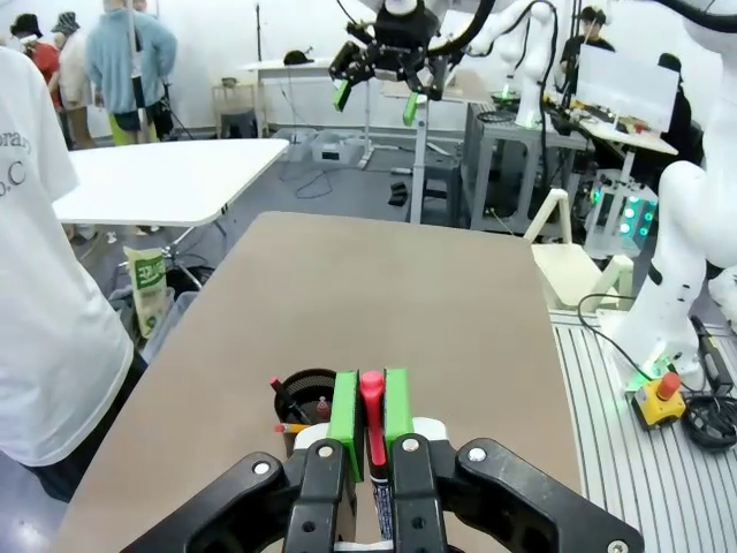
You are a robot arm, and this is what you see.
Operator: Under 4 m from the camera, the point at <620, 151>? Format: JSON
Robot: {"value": true}
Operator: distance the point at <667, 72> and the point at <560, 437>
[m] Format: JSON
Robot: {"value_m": 2.41}
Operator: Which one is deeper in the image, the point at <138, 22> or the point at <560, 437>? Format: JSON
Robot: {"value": "point at <138, 22>"}
